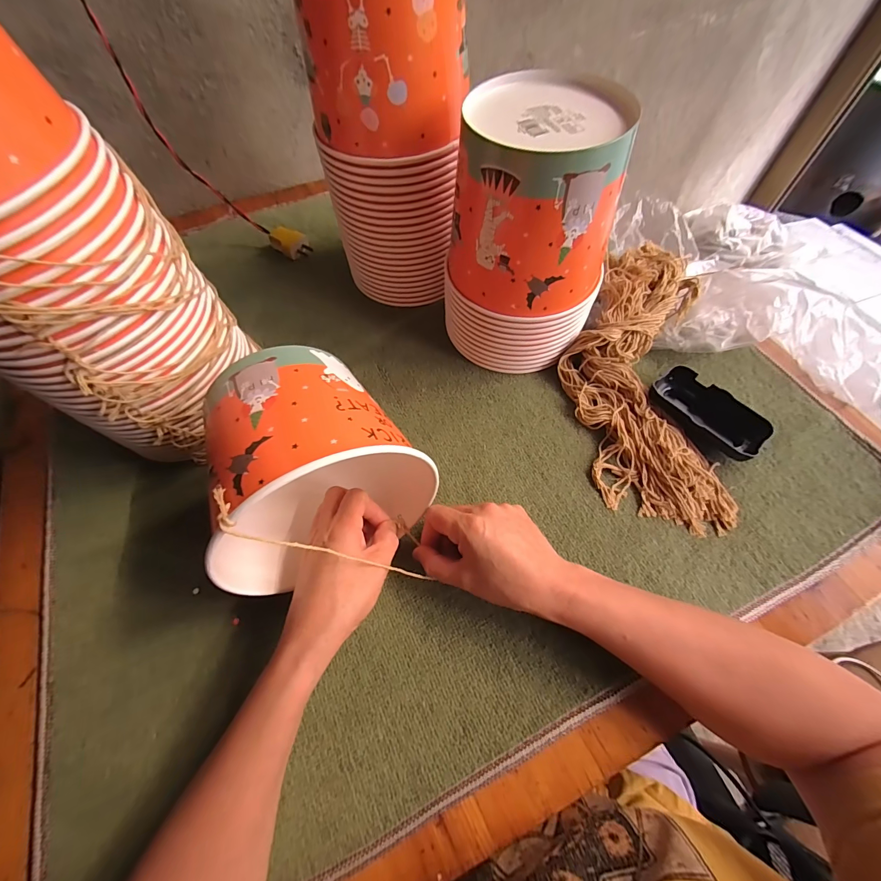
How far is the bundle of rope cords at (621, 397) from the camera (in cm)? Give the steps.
Edge pixels: (643, 244), (696, 536)
Real size ≈ 31.9 cm
Size in pixels = √((696 − 643)² + (536 − 244)²) = 297 px
Focal length ≈ 370 px
Depth = focal length × real size / size in pixels = 370 × 31.9 / 297 = 39.7 cm
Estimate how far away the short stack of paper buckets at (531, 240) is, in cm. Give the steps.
Edge pixels: (554, 70), (516, 374)
Real size ≈ 30.3 cm
Size in pixels = √((554 − 516)² + (374 − 70)²) = 306 px
Depth = focal length × real size / size in pixels = 370 × 30.3 / 306 = 36.6 cm
